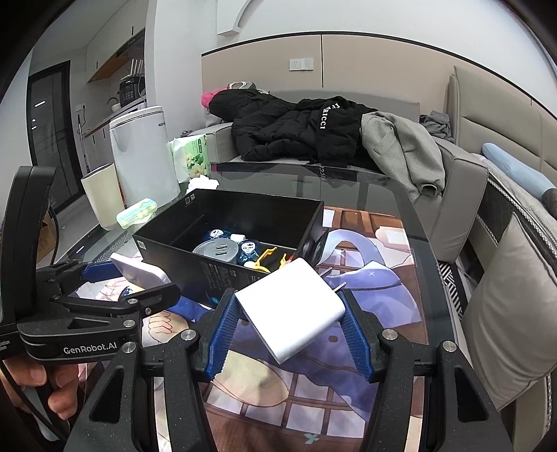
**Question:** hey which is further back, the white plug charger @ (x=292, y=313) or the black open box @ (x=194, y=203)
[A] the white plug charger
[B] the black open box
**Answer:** [B]

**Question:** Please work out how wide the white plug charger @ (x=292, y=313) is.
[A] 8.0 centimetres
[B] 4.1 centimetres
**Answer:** [B]

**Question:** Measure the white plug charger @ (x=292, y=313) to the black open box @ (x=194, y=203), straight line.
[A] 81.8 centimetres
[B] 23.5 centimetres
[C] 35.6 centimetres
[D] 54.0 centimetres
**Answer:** [B]

